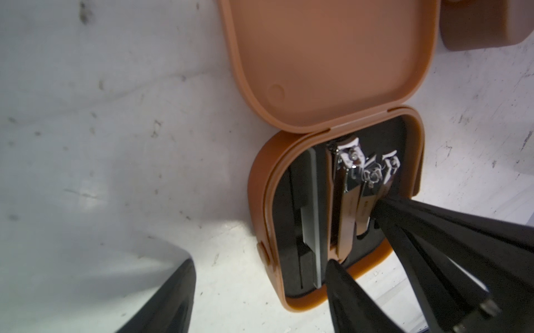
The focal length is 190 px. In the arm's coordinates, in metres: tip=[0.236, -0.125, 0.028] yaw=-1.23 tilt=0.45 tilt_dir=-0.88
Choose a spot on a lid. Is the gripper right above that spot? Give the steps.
Lid: pixel (327, 60)
Spot straight below the gripper: (259, 263)
Gap right in the picture ≈ 0.032 m
Gap up in the picture ≈ 0.091 m
Picture right, in the arm's axes = (cos(yaw), sin(yaw)) = (cos(-1.23), sin(-1.23)) = (0.334, -0.942)
Picture up, in the arm's axes = (-sin(yaw), cos(yaw)) = (0.942, 0.334)
Move = gap right × picture right + gap up × picture up = 0.032 × (0.334, -0.942) + 0.091 × (0.942, 0.334) = (0.096, 0.000) m
New position = tip + move = (0.236, -0.125) + (0.096, 0.000) = (0.332, -0.125) m
Distance to move = √(0.096² + 0.000²) = 0.096 m
Lined up (within 0.02 m)? 0.096 ≥ 0.02, so no
